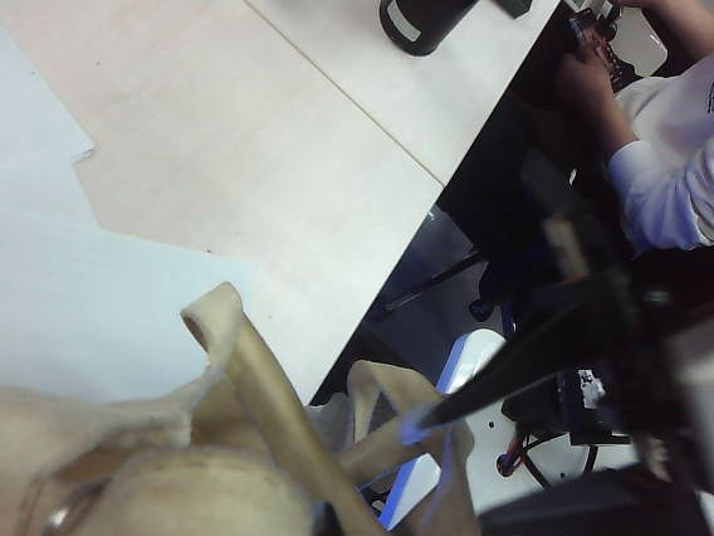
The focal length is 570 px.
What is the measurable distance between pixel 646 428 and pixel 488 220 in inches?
33.59

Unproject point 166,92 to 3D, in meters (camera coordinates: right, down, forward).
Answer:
(-0.154, -0.141, 0.468)

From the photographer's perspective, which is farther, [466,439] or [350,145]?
[350,145]

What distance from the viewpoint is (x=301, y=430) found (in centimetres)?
27.9

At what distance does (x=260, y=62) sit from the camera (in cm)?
51.7

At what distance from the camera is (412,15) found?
0.567m

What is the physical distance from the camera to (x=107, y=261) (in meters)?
0.410

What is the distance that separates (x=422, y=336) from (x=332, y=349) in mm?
1020

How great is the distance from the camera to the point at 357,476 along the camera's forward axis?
26.9cm

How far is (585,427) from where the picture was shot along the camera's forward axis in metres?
0.439

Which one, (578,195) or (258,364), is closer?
(258,364)

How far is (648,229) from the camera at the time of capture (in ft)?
2.984

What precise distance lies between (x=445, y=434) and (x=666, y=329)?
94mm

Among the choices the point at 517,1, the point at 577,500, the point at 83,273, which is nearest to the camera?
the point at 577,500

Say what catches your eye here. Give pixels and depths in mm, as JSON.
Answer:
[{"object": "person", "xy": [692, 144], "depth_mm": 927}, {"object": "black cylinder", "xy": [435, 4], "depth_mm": 550}]

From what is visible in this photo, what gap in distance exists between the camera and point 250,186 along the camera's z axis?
47.9 cm

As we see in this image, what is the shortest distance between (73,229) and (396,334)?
3.576 ft

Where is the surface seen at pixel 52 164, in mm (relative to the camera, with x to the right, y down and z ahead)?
(-217, -74, 412)
